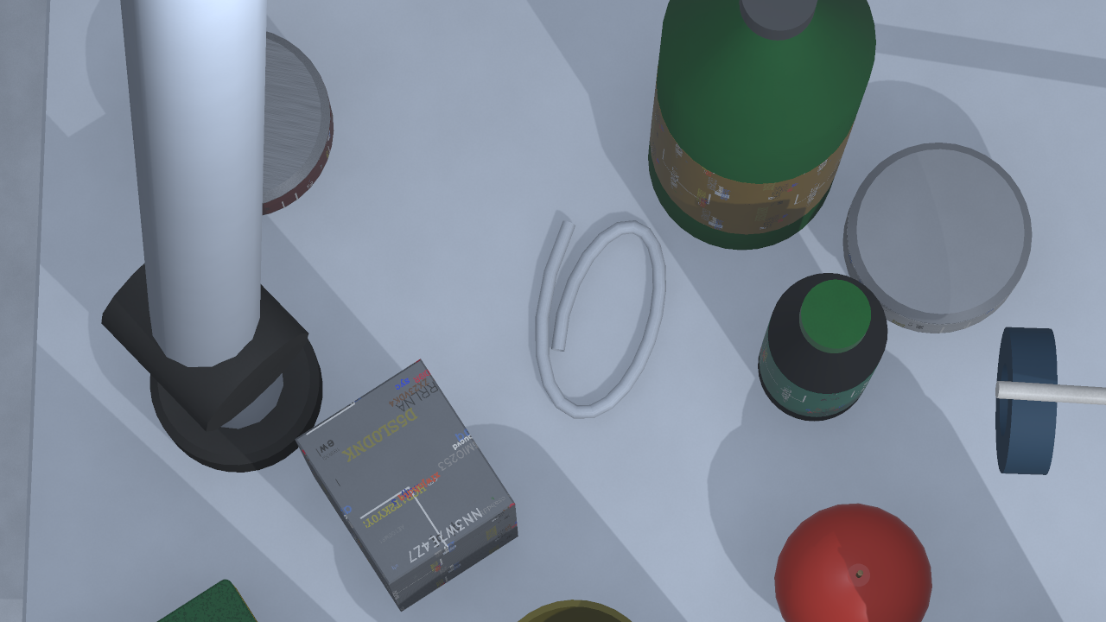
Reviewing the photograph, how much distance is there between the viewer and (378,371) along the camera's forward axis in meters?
1.776

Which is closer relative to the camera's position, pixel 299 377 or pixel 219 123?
pixel 219 123

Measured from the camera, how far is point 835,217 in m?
1.788

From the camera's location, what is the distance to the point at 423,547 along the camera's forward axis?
163.1 cm

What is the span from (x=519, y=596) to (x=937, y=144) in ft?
0.930

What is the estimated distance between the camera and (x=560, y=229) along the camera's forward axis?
1782mm

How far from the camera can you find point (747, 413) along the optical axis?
5.815 ft

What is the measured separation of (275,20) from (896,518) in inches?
14.85

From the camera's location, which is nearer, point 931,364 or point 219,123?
point 219,123

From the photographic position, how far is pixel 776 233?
69.17 inches

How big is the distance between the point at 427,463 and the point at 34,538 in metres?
0.228

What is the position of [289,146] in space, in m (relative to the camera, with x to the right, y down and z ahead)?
(-0.121, -0.076, 1.758)

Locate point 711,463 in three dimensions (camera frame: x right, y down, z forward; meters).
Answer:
(0.073, 0.071, 1.768)

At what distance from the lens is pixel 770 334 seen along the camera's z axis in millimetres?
1675

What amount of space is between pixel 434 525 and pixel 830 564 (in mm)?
187

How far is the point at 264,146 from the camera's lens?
1.758 meters

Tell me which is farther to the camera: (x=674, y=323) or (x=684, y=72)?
(x=674, y=323)
